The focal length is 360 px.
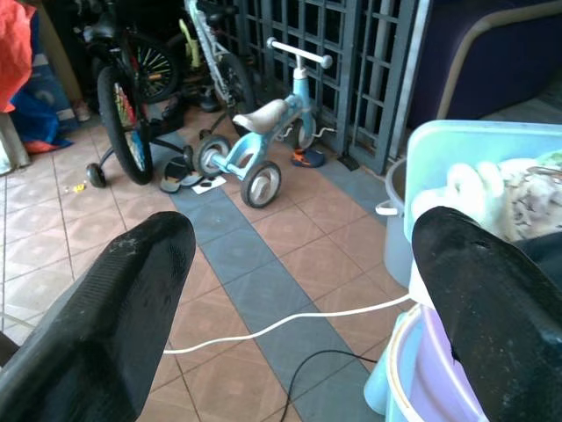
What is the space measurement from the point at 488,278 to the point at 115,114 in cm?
129.2

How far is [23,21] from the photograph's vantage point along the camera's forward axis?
4.863 feet

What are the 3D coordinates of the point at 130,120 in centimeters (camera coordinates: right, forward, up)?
(-58.9, 135.5, 33.7)

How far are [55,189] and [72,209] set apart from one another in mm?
179

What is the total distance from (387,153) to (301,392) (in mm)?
888

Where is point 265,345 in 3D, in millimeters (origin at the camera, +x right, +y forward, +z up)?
(-53, 931, -351)

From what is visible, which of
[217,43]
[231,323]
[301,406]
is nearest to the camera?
[301,406]

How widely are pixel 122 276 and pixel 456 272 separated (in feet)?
0.23

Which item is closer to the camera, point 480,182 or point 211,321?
point 480,182

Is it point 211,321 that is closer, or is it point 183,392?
point 183,392

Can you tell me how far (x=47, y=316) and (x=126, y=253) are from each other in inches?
0.65

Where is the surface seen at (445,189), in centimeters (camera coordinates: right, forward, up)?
(16.5, 37.2, 2.1)

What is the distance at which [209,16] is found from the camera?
145.9 cm

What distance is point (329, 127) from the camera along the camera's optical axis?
1.53m

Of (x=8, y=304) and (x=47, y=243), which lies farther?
(x=47, y=243)

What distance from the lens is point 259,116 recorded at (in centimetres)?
129.7

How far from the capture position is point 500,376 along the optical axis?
0.07 m

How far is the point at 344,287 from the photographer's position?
1.05 metres

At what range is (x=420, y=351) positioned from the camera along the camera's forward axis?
344 millimetres

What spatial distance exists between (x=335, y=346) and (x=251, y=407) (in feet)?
0.81

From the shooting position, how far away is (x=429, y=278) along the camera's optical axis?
93 millimetres

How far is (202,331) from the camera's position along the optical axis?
38.04 inches

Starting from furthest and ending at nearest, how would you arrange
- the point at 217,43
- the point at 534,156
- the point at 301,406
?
1. the point at 217,43
2. the point at 301,406
3. the point at 534,156
